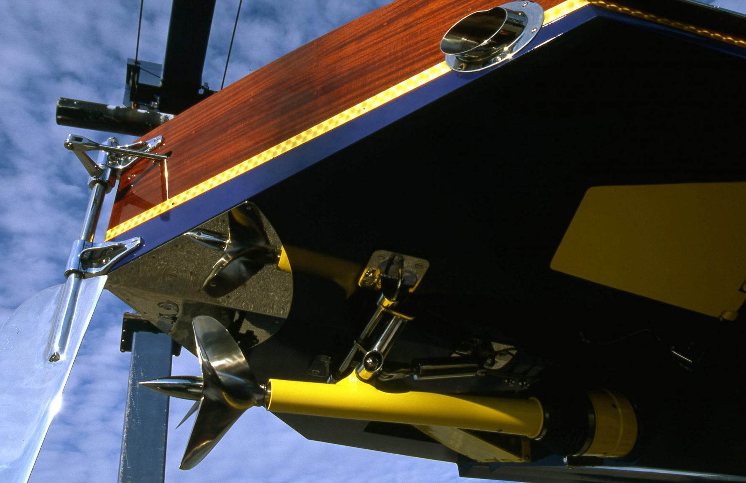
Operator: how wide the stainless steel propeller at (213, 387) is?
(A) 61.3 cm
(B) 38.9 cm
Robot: B
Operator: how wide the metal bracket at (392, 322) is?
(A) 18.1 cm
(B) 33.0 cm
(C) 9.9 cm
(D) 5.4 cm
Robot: A
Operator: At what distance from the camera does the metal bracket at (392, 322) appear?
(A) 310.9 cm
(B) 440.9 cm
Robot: A
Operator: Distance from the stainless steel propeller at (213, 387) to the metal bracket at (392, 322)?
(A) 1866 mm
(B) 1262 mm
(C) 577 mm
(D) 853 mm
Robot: C
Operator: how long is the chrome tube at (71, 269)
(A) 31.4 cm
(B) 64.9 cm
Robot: B
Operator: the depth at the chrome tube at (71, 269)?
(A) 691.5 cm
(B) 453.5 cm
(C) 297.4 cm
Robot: C
